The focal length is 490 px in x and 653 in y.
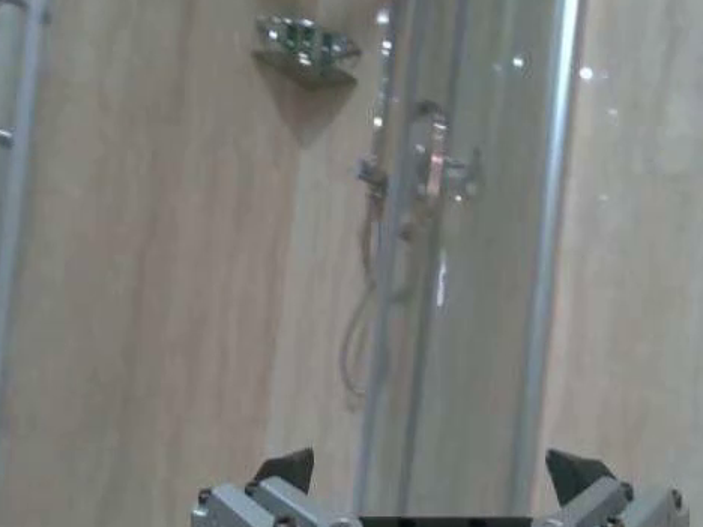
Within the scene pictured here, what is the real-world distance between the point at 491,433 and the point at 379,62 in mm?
839

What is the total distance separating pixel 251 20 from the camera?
1470 mm

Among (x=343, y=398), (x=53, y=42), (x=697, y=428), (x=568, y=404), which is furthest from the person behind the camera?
(x=343, y=398)

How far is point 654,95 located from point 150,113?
1133mm

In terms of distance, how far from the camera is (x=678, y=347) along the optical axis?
0.789 m

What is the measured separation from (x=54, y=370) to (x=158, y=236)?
324mm

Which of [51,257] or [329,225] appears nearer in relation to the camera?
[51,257]

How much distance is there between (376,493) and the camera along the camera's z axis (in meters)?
0.696

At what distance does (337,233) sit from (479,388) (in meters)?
0.566

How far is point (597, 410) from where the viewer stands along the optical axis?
2.836 feet

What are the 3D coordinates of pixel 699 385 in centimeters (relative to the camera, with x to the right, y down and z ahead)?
(58.7, 15.3, 76.0)

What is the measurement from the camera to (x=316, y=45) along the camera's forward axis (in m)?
1.492

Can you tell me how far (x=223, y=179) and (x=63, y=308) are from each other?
0.459 meters

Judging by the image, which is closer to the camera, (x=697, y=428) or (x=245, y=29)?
(x=697, y=428)

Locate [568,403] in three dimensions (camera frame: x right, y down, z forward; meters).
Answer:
(0.423, 0.203, 0.904)

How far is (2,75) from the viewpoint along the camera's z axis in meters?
0.736

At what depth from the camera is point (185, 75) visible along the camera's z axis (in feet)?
4.425

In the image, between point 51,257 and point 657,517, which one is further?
point 51,257

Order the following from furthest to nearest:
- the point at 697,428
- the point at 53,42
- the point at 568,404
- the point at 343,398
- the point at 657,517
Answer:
the point at 343,398, the point at 53,42, the point at 568,404, the point at 697,428, the point at 657,517

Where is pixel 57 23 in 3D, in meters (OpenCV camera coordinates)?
(-0.604, -0.372, 1.124)

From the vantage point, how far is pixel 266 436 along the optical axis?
59.82 inches

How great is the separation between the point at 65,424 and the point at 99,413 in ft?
0.236

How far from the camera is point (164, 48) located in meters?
1.311
